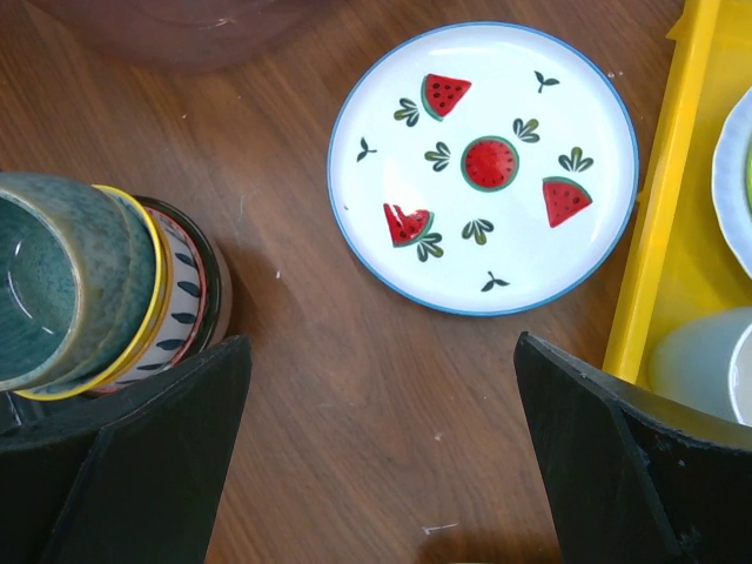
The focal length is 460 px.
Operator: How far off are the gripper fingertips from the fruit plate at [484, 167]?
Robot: 21.2 centimeters
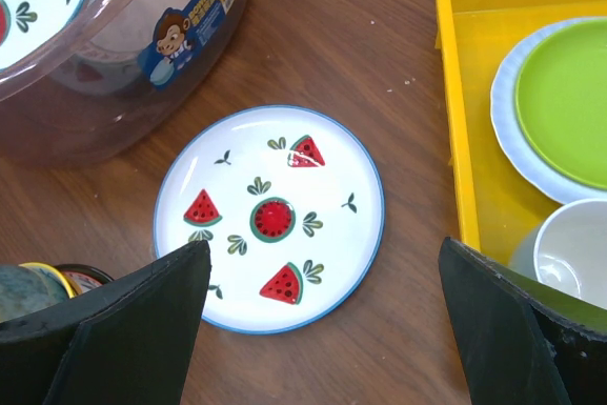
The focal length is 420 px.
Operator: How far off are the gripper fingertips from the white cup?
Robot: 24.2 centimeters
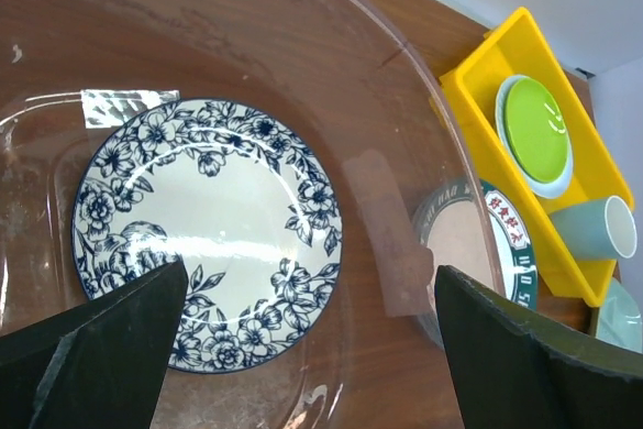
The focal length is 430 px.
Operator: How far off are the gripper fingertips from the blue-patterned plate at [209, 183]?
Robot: 22.6 centimeters
